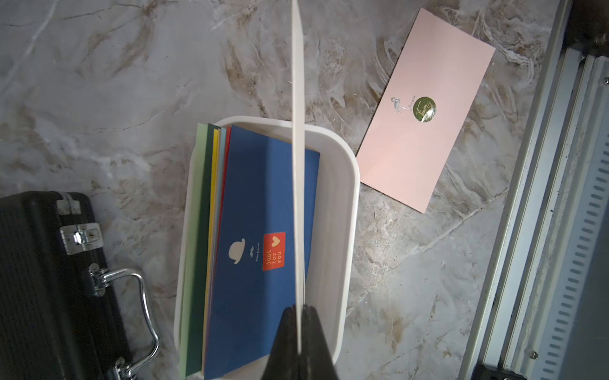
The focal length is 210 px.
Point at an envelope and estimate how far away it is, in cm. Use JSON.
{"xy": [442, 62], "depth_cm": 27.5}
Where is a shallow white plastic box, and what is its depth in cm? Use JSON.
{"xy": [328, 275], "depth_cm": 24.3}
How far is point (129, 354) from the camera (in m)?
0.257
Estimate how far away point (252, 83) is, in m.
0.266
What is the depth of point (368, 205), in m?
0.276
